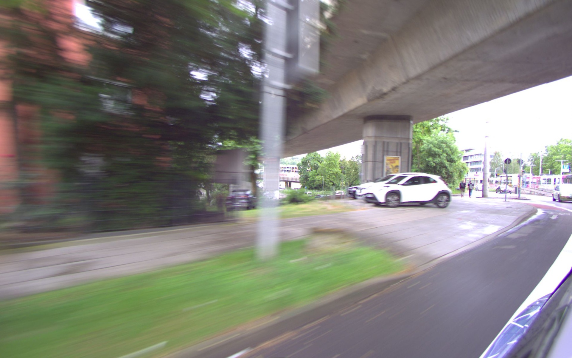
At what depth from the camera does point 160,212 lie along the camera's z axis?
7.07 m

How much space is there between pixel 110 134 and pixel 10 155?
235 cm

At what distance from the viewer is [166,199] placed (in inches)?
294

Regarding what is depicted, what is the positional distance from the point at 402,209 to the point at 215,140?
7.97 meters

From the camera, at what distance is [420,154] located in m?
45.2

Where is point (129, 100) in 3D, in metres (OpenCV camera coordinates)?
(-3.12, -1.47, 6.04)

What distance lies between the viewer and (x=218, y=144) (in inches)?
297

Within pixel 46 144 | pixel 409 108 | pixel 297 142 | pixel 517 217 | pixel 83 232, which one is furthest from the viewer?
pixel 297 142

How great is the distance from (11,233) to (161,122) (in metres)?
4.15

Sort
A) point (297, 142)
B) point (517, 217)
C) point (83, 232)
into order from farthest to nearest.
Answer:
1. point (297, 142)
2. point (517, 217)
3. point (83, 232)

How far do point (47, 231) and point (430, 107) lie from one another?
2307cm

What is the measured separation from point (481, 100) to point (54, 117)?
22854mm

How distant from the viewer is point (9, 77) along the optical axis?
6.44 metres

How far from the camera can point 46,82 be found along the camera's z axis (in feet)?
20.2

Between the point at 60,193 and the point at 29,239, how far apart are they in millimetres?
1081

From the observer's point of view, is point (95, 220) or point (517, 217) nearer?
point (95, 220)

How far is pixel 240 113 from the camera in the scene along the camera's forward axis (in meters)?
6.05

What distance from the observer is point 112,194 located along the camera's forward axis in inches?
250

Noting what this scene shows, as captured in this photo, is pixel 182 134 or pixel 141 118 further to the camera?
pixel 182 134

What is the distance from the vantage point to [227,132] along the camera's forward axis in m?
8.33

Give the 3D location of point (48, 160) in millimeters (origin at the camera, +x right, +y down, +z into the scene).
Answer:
(-4884, -310, 6186)

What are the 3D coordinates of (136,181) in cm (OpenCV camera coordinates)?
(-330, 14, 669)
